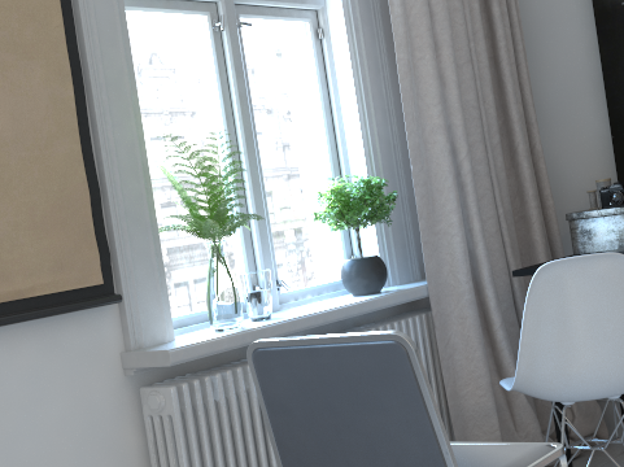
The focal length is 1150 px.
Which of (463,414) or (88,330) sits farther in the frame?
(463,414)

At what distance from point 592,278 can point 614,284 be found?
7cm

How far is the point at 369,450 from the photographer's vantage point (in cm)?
230

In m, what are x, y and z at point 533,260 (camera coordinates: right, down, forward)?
(0.82, 0.10, 4.28)

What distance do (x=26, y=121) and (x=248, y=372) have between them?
934 mm

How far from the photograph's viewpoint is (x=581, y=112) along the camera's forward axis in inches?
176

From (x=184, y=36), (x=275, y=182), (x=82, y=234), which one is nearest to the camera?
(x=82, y=234)

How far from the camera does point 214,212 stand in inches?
128

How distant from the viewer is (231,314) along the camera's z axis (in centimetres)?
323

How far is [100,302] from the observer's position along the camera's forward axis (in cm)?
296

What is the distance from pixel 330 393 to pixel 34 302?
88cm

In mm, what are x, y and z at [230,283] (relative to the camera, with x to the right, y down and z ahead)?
(-231, 141, 3243)

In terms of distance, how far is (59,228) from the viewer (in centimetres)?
289

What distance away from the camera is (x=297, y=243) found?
387 centimetres

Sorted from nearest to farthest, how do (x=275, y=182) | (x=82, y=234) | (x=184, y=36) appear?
(x=82, y=234) < (x=184, y=36) < (x=275, y=182)

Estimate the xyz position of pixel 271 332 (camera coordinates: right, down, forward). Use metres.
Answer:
(-0.11, 0.28, 3.25)

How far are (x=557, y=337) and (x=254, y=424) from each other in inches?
34.4

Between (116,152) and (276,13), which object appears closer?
(116,152)

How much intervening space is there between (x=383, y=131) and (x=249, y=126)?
0.61 metres

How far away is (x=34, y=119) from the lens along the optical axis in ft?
9.39

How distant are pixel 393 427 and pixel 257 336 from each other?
1008 millimetres

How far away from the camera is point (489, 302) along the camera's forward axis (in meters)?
3.98
